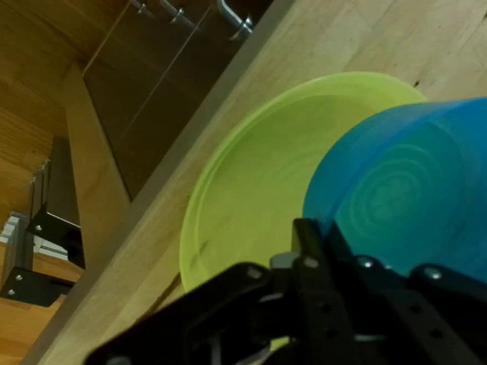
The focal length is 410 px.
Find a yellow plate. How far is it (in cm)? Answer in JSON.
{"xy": [242, 205], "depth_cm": 23.7}
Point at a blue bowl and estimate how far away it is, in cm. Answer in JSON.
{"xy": [457, 189], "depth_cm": 20.1}
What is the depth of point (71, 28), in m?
0.944
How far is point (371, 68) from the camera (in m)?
0.231
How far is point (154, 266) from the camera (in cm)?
23.1
